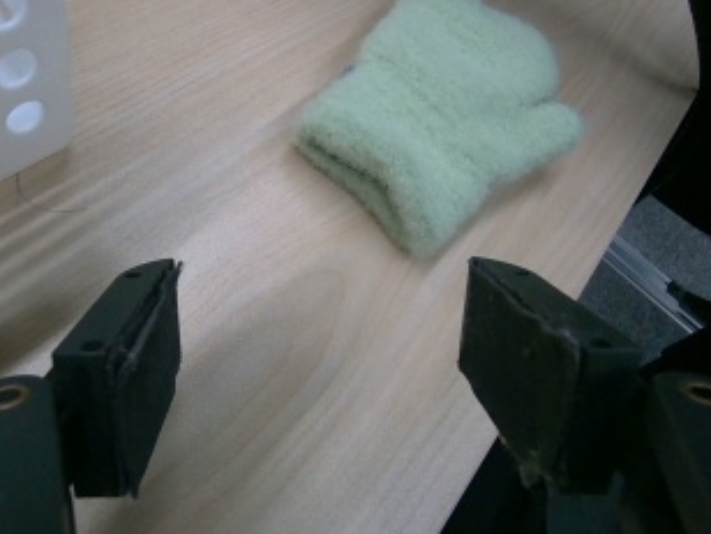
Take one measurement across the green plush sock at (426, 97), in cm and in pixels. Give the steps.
Actual size ~ 7.1 cm
Edges: (366, 41), (512, 179)
Size in pixels = sqrt((512 - 366)**2 + (179 - 41)**2) = 201 px
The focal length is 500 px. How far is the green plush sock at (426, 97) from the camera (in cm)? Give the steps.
Depth = focal length * actual size / size in pixels = 500 * 7.1 / 201 = 17.7 cm
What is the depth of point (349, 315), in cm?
14.3
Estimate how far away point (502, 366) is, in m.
0.084
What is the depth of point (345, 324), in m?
0.141
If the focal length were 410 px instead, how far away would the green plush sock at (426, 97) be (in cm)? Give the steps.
Depth = focal length * actual size / size in pixels = 410 * 7.1 / 201 = 14.5 cm
